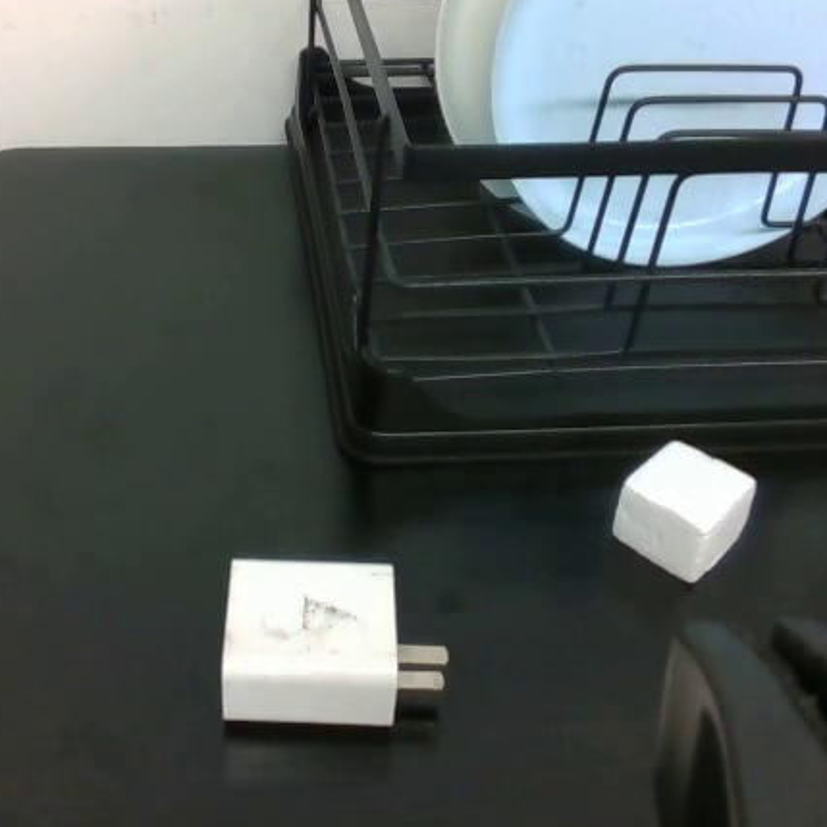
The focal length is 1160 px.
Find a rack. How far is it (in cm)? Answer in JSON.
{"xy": [561, 419], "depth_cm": 46.9}
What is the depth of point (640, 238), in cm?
55.6
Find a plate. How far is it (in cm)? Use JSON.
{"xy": [658, 51], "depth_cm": 54.3}
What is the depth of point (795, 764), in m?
0.083
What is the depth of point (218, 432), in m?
0.491
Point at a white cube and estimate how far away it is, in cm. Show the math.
Location: (681, 506)
Edge pixels: (629, 476), (737, 541)
Size in the image = sqrt((737 - 629)^2 + (541 - 476)^2) = 126 px
Real size: about 4.7 cm
Depth = focal length * real size / size in the image = 1160 * 4.7 / 126 = 43.3 cm
